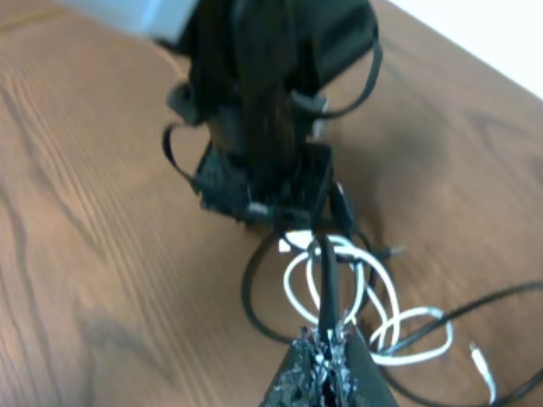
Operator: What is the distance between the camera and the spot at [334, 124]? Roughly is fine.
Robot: 54 centimetres.
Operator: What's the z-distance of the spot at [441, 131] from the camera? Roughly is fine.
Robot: 52 centimetres.
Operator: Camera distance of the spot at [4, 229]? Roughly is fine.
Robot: 47 centimetres.
